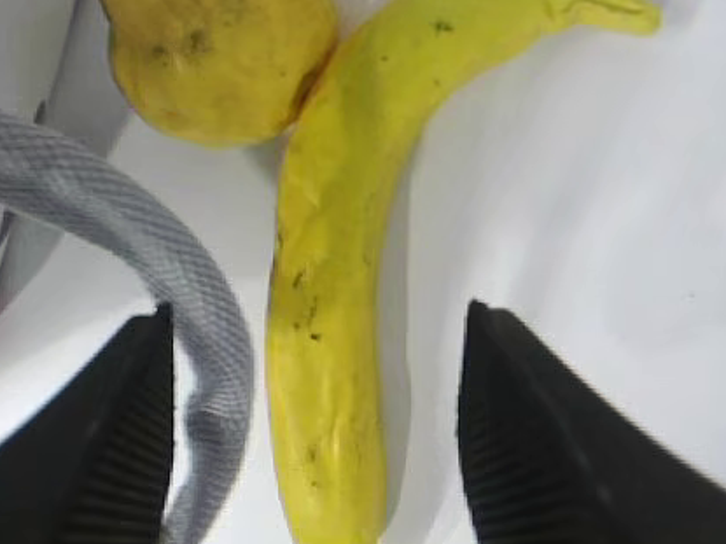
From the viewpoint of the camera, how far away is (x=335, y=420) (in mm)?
246

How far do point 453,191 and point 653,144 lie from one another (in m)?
0.058

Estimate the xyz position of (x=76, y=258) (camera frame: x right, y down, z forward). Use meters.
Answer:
(-0.109, -0.005, 0.322)

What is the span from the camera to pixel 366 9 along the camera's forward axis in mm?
265

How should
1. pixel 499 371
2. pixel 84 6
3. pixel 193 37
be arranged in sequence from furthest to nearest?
pixel 84 6
pixel 193 37
pixel 499 371

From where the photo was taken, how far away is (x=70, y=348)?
33.0cm

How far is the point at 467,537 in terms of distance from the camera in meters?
0.278

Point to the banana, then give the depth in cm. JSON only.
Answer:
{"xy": [343, 292], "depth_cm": 24.3}

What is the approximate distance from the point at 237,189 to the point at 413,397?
9.1cm

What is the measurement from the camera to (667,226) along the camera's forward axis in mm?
247

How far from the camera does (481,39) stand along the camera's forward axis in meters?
0.222

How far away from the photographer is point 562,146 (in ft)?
0.832

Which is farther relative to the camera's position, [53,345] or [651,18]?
[53,345]

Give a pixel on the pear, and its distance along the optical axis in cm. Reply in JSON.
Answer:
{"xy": [216, 18], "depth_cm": 22.2}

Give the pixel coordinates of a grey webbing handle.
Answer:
(109,203)

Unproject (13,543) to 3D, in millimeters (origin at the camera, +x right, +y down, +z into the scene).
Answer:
(-27, 21, 69)

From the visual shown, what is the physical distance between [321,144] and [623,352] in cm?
10.6

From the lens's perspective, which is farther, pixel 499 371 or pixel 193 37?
pixel 193 37

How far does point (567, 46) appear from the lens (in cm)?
25.0

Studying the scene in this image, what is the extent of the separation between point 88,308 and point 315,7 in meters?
0.153
